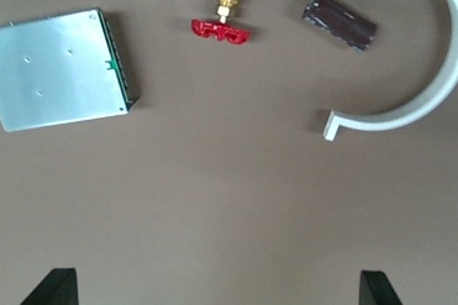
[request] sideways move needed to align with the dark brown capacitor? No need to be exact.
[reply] right by 89 mm
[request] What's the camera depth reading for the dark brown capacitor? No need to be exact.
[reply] 416 mm
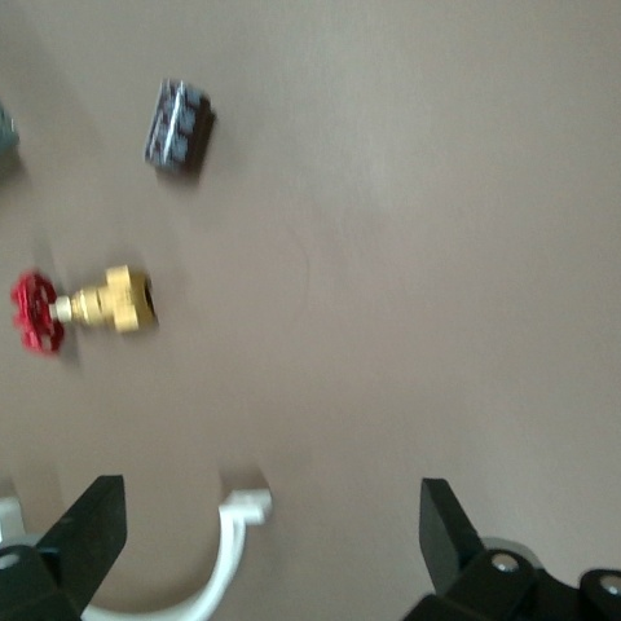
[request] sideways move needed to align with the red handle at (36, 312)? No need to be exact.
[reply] left by 148 mm
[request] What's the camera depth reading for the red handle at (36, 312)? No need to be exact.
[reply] 295 mm
